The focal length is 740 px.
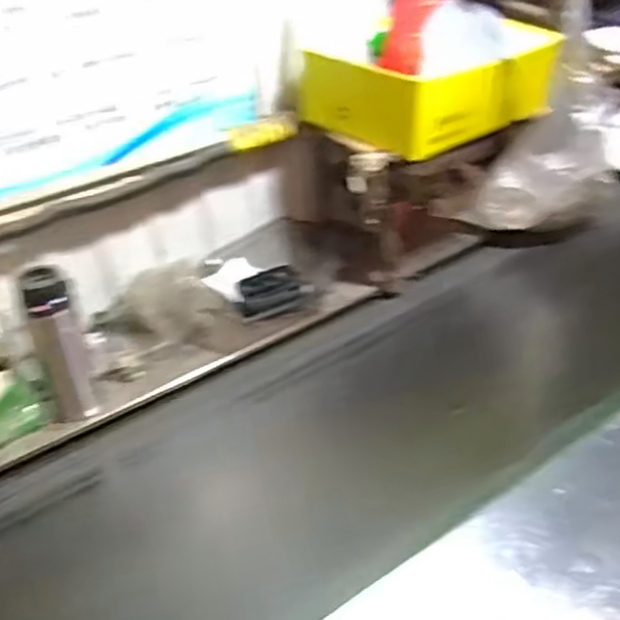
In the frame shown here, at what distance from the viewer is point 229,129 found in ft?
4.123

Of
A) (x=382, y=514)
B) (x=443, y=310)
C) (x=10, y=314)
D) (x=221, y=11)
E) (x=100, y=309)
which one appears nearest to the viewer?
(x=10, y=314)

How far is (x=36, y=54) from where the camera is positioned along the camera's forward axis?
1.038m

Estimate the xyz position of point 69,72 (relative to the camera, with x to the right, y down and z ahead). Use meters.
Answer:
(-0.347, -0.341, 1.075)

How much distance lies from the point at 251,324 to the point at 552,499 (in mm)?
579

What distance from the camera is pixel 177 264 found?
52.39 inches

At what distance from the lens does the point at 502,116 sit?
1.178 metres

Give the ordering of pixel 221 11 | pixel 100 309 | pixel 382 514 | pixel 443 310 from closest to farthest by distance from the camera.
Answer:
pixel 221 11 < pixel 100 309 < pixel 443 310 < pixel 382 514

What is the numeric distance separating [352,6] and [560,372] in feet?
2.850

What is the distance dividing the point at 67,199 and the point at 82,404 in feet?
1.047

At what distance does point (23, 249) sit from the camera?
1.200 m

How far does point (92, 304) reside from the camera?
1284mm

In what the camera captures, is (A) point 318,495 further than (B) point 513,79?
Yes

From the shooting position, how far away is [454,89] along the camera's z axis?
1.094 meters

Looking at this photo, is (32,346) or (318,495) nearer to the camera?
(32,346)

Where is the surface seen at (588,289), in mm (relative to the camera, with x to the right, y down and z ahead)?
(544, -39, 1484)

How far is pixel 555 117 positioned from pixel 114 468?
96.1 centimetres

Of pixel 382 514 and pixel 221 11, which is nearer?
pixel 221 11

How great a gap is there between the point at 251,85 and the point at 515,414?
96.0 cm

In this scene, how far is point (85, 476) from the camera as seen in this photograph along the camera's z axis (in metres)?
1.167

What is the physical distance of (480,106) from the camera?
1.146 m

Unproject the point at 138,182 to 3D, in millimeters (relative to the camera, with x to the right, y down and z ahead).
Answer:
(-278, -206, 1206)

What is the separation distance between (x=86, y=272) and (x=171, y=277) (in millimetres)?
147
